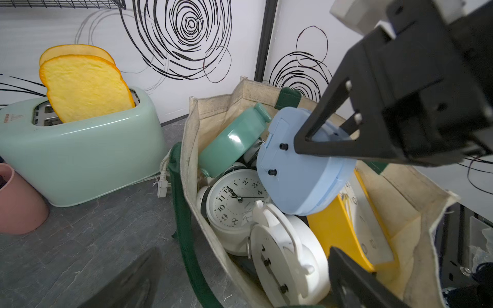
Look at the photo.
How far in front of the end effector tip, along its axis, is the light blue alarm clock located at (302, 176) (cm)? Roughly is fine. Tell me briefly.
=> Roughly 7 centimetres.
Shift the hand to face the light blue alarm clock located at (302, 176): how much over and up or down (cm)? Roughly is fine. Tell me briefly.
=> Translate 5 centimetres to the right and 0 centimetres up.
